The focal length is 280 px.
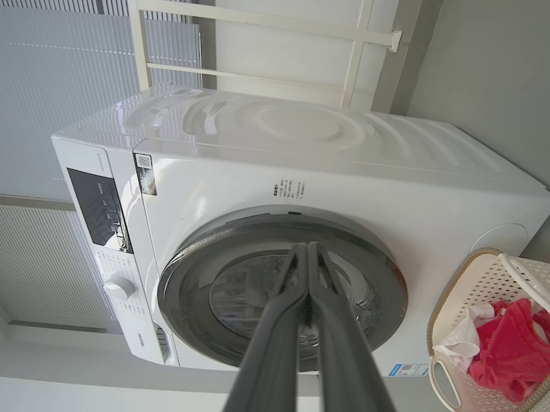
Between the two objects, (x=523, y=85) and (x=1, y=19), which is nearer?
(x=523, y=85)

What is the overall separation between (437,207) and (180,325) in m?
0.517

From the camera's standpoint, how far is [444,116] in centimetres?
79.2

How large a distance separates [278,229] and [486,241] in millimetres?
366

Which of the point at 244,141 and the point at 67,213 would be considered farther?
the point at 67,213

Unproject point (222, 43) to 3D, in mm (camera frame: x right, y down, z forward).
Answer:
(-208, -635, 1099)

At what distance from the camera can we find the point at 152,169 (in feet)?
1.378

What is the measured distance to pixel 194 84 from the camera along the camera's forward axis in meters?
1.211

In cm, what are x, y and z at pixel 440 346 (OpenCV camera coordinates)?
(32.7, 28.0, 52.6)

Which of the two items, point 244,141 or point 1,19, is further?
point 1,19

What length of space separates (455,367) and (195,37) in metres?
1.325

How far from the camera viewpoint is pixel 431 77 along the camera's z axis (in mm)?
877

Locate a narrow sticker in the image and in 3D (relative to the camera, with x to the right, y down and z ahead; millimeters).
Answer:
(145, 173), at (-191, -48, 425)

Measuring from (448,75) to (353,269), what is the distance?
0.702 metres

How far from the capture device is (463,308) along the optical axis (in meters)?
0.521

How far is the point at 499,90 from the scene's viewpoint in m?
0.583

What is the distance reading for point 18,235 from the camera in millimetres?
1685

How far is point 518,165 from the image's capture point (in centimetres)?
51.2
